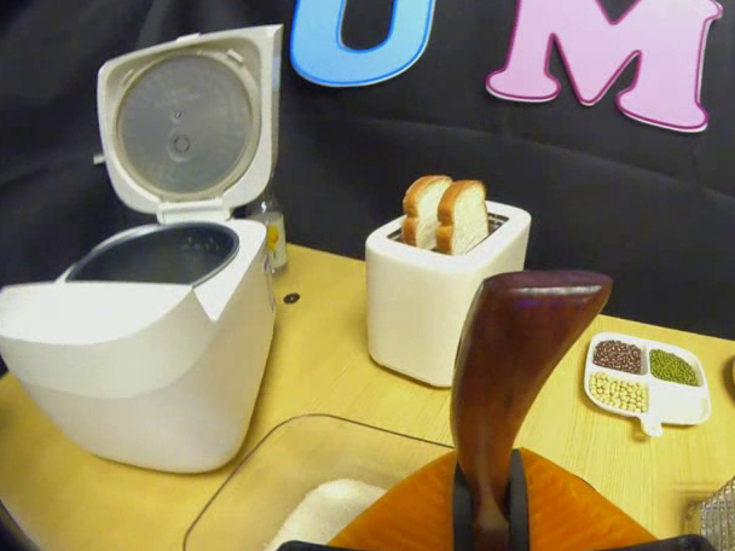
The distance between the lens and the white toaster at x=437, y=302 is 34 cm.
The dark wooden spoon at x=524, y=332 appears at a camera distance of 8 cm.
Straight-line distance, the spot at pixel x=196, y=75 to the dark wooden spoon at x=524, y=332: 44 cm.
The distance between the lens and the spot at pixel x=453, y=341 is 35 cm.
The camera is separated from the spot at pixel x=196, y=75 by 34 cm.
